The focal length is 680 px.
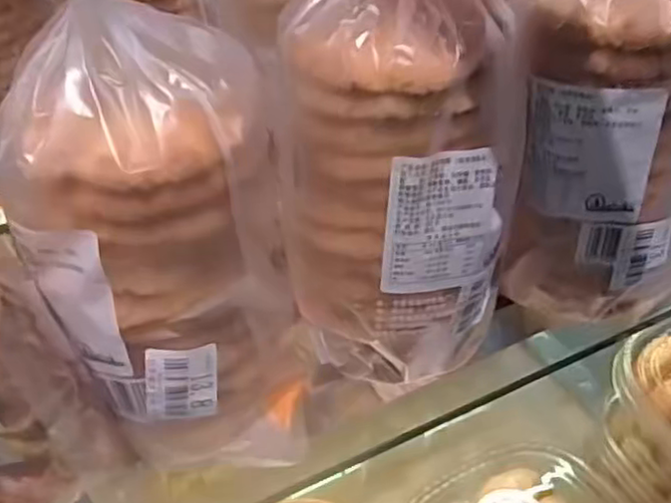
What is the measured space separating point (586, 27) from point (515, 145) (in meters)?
0.058

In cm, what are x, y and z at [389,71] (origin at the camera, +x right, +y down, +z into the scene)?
(2.1, -6.8, 26.5)

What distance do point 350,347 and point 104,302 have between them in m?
0.128

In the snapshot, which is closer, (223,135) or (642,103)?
(223,135)

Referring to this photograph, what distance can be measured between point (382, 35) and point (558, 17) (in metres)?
0.092

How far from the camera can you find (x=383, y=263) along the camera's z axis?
0.999 feet

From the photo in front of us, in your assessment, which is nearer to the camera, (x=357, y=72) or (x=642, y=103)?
(x=357, y=72)

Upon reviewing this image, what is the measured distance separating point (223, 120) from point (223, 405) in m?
0.128

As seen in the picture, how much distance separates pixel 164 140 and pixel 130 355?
93mm

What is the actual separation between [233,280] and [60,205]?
6.8 centimetres

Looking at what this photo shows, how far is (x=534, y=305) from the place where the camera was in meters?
0.391

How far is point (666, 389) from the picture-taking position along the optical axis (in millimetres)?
455

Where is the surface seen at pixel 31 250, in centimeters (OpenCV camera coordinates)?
(-11.6, 0.1, 26.8)

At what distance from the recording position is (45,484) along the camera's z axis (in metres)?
0.275

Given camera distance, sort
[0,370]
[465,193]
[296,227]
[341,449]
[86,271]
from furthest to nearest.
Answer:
[341,449], [296,227], [465,193], [86,271], [0,370]

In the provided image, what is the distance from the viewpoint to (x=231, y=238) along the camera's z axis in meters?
0.263

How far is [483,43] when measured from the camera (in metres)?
0.273

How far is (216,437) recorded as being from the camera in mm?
310

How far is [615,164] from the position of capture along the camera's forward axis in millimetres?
320

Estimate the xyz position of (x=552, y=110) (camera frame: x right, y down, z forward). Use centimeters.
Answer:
(10.1, -6.5, 31.8)

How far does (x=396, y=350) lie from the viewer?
13.12 inches

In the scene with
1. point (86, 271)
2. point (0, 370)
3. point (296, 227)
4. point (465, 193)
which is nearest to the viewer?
point (0, 370)

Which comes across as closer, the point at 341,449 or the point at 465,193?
the point at 465,193
